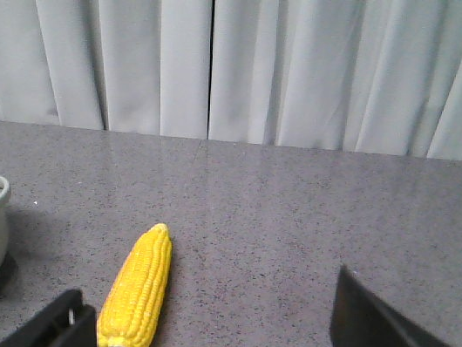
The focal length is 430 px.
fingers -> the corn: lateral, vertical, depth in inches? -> Shift 2.7 inches left, 6.0 inches down and 8.1 inches forward.
